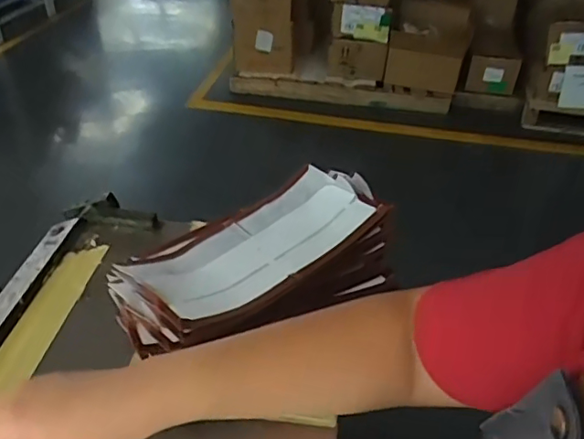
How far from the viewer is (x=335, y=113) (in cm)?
272.8

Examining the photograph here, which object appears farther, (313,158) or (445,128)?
(313,158)

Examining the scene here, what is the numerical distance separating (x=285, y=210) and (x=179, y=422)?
231 millimetres

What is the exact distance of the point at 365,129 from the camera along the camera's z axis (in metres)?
2.72

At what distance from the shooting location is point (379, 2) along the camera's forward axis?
2.01 metres

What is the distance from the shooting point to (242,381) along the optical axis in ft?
1.17

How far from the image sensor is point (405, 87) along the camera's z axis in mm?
2501

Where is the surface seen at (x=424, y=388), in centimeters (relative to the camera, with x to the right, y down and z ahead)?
(9.7, 12.3, 39.9)

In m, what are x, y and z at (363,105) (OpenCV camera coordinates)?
(0.352, -0.561, 2.684)

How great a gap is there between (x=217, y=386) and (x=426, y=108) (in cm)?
239.5

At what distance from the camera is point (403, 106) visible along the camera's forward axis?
8.505 ft

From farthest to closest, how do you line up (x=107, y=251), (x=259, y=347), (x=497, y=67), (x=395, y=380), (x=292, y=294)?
1. (x=497, y=67)
2. (x=107, y=251)
3. (x=292, y=294)
4. (x=395, y=380)
5. (x=259, y=347)

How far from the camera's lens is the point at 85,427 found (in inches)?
12.65

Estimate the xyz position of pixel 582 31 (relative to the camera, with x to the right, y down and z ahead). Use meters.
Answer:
(1.021, -0.660, 1.910)

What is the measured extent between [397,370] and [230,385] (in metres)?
0.12

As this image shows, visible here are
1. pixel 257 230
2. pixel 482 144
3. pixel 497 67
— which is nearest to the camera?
pixel 257 230

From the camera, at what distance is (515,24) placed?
2.13m

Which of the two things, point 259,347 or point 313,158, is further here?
point 313,158

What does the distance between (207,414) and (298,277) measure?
144 millimetres

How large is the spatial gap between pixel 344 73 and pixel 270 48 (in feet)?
1.55

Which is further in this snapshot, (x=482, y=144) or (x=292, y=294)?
(x=482, y=144)

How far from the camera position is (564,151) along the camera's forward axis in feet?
7.33

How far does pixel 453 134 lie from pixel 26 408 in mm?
2420
